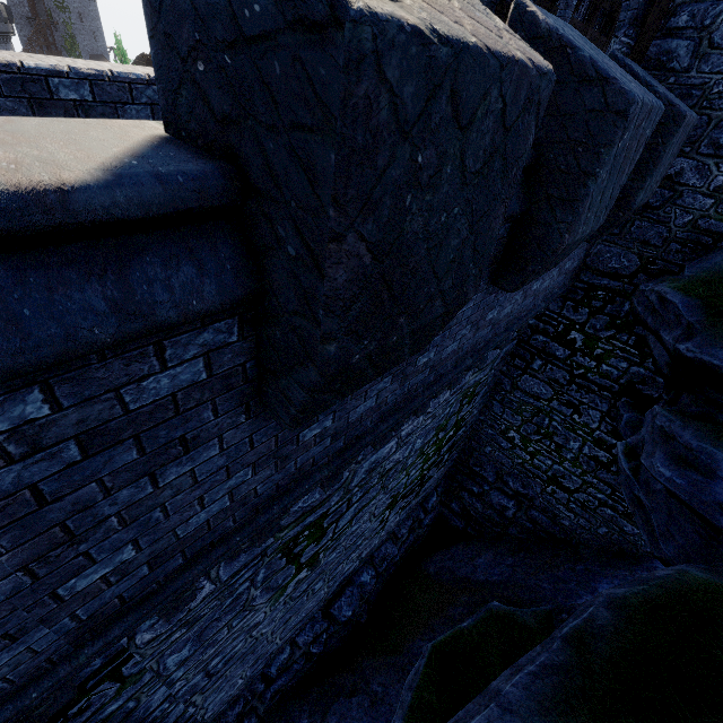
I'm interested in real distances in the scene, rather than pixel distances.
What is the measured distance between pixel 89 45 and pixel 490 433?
9795 centimetres

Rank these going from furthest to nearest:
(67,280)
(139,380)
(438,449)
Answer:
(438,449), (139,380), (67,280)

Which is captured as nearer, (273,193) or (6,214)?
(6,214)

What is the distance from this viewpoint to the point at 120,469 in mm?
1688

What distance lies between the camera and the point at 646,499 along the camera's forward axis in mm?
5559

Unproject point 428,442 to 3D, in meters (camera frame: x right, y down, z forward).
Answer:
(1.52, 1.82, 8.15)

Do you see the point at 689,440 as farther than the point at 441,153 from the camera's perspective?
Yes

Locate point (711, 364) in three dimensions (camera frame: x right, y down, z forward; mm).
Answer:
(4265, 34, 4410)

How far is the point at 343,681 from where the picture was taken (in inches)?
350

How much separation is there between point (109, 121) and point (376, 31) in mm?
1536

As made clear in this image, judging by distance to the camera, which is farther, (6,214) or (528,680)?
(528,680)

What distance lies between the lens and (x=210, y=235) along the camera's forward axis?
1474mm

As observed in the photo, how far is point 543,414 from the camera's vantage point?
9641mm

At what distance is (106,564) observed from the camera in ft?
6.41

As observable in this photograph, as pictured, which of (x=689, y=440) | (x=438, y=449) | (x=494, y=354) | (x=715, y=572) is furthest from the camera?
(x=438, y=449)

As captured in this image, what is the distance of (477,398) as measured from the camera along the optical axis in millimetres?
9555

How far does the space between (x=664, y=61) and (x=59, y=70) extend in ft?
27.5

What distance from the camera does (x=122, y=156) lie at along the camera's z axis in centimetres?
131

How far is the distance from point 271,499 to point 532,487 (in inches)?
400

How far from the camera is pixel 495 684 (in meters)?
3.42

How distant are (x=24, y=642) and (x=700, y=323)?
709cm

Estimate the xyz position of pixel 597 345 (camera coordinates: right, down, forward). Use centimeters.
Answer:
(527, -37, 809)

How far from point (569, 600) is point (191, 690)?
331 inches
